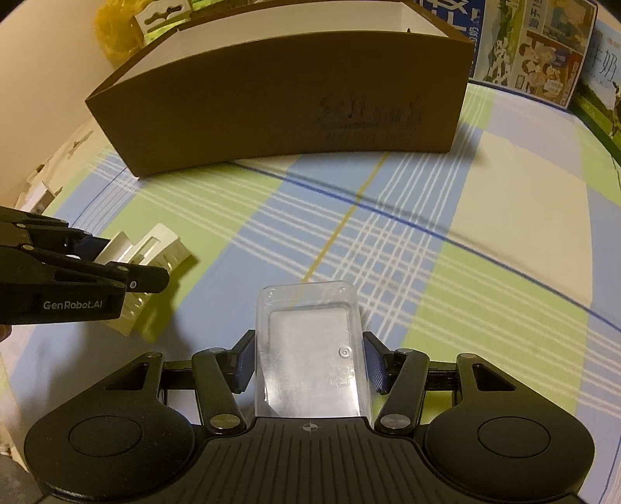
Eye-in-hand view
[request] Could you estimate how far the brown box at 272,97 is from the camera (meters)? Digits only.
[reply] 0.200
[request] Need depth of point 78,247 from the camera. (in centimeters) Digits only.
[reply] 15.8
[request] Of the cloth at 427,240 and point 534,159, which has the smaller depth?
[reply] cloth at 427,240
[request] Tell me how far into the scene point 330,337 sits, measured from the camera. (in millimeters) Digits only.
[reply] 134
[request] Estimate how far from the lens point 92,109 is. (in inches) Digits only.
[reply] 7.3
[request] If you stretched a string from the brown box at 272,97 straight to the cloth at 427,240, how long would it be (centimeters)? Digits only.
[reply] 16.3
